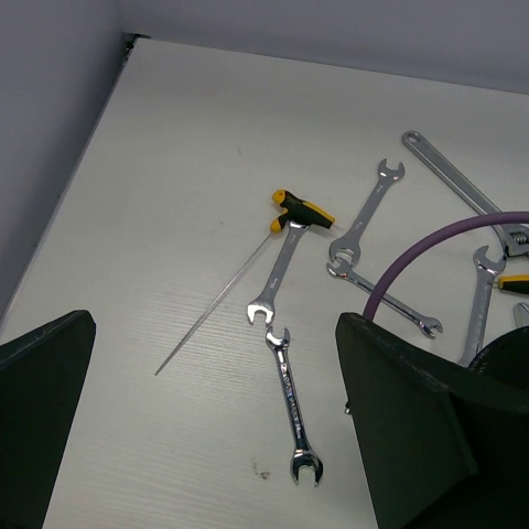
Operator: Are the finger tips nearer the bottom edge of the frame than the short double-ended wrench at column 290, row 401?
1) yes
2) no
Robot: 2
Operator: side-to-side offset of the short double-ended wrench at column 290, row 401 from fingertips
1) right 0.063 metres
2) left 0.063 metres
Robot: 1
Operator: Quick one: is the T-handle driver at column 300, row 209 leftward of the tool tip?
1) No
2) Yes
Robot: 1
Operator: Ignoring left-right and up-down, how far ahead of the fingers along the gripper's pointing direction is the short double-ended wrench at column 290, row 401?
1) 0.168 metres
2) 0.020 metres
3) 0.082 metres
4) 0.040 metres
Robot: 3
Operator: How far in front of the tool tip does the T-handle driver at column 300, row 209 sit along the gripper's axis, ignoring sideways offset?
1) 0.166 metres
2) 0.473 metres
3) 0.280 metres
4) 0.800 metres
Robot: 3
